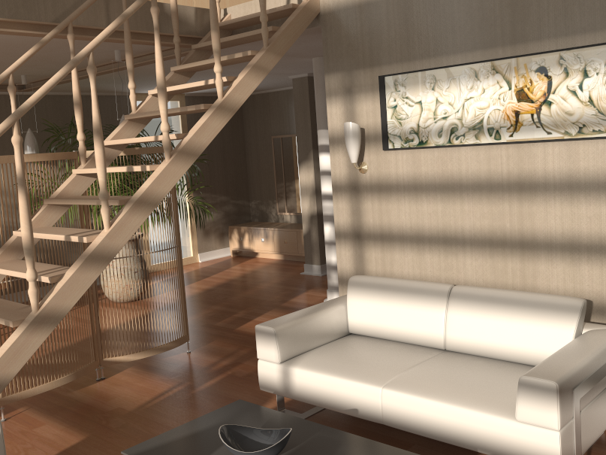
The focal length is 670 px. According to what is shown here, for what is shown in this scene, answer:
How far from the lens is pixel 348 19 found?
14.6ft

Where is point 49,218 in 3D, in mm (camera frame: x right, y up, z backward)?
(-1589, 58, -4210)

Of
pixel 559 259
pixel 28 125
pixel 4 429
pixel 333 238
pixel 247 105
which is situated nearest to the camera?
pixel 559 259

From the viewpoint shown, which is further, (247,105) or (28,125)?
(247,105)

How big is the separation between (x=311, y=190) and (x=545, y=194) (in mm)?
4457

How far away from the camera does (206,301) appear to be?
7083 mm

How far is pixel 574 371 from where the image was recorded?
278 centimetres

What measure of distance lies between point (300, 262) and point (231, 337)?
3.44 metres

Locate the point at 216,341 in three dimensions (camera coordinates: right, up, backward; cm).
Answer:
(-72, -95, -559)

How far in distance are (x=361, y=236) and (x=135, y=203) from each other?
1.69 metres

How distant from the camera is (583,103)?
3478 millimetres

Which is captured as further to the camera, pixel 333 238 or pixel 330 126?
pixel 333 238

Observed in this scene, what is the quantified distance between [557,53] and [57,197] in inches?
122

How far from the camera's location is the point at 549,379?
8.81 ft

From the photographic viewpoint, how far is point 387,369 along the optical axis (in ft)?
11.4

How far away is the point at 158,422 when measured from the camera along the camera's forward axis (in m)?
4.02

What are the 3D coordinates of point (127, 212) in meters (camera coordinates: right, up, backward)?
(-0.93, 0.08, -3.55)

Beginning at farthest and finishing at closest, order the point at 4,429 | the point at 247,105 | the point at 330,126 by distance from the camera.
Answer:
the point at 247,105
the point at 330,126
the point at 4,429

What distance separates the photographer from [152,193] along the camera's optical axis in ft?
12.0

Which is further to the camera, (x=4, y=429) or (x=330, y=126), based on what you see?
(x=330, y=126)

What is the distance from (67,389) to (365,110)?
2.82m

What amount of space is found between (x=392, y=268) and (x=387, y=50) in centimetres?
145

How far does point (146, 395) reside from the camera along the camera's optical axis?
4.48 m
